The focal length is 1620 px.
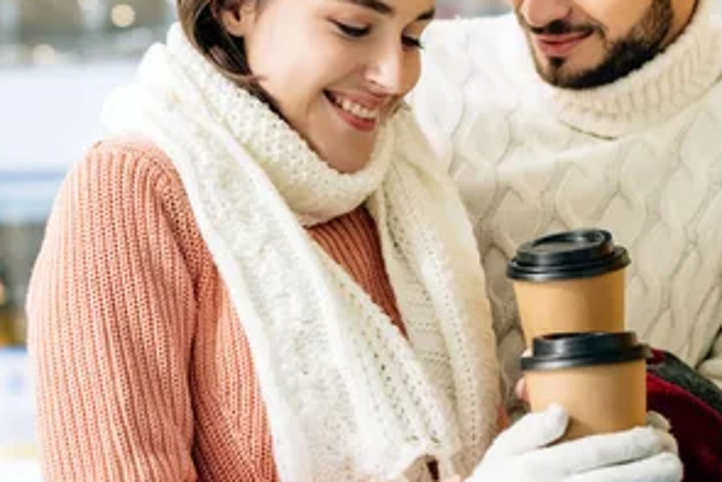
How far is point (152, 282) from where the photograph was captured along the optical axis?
1456 mm

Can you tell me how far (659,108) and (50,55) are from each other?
15191mm

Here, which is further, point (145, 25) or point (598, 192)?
point (145, 25)

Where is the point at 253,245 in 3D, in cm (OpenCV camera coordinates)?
(-10, 0, 152)

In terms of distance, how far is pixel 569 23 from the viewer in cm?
200

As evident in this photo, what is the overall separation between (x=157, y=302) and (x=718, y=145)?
32.1 inches

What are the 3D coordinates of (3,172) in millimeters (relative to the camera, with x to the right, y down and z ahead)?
(-3649, -700, 16377)

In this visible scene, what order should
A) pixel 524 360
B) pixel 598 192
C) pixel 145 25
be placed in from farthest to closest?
pixel 145 25, pixel 598 192, pixel 524 360

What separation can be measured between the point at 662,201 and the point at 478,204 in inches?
8.6

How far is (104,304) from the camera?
1.42 metres

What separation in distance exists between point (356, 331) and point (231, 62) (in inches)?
12.2

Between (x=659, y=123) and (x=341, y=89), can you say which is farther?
(x=659, y=123)

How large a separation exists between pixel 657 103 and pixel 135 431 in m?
0.89

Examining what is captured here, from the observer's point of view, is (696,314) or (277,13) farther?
(696,314)

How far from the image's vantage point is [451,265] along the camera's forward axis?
5.44 ft

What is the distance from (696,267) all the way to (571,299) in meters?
0.56

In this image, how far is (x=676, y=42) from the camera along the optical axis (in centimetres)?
202

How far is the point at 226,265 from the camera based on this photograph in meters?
1.49

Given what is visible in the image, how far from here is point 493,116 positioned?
2064mm

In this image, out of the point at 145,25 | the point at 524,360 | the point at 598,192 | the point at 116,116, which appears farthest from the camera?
the point at 145,25

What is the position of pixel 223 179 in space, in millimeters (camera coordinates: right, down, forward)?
(-130, -58, 1529)

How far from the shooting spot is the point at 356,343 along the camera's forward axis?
1.51 metres

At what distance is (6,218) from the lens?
1662cm
